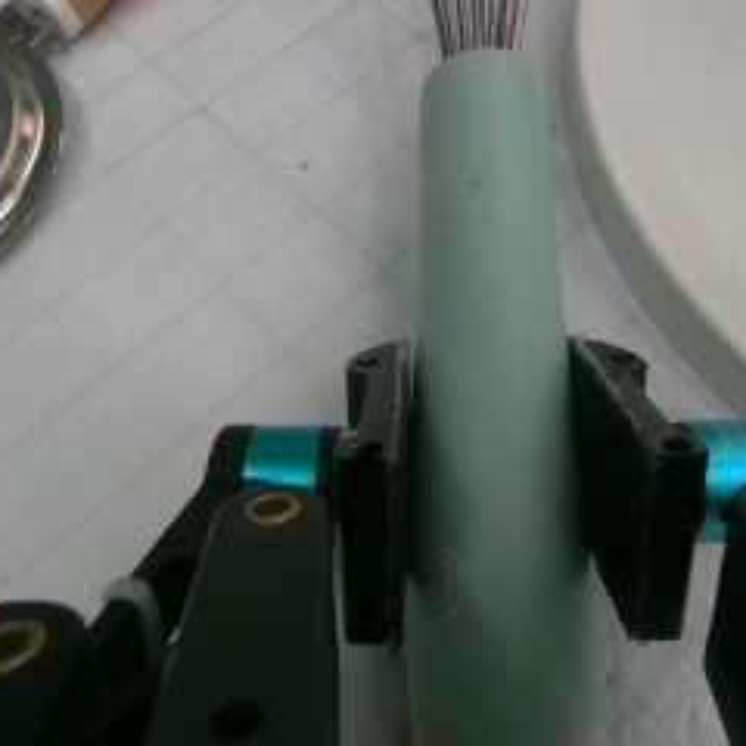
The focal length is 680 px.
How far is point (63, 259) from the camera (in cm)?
13.1
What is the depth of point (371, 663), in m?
0.092
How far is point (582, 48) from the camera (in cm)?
13.4
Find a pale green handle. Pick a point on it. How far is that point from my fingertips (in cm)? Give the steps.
Where the fingertips would meet: at (474, 411), depth ≈ 11.2 cm
Pale green handle: at (498, 676), depth ≈ 7.3 cm
Ahead = object depth - fingertip depth = 7.3 - 11.2 = -3.9 cm
Right of the fingertips ≈ 0.0 cm
Down from the fingertips ≈ 2.6 cm
Distance = sqrt(ahead^2 + right^2 + down^2) = sqrt((-3.9)^2 + 0.0^2 + 2.6^2) = 4.7 cm
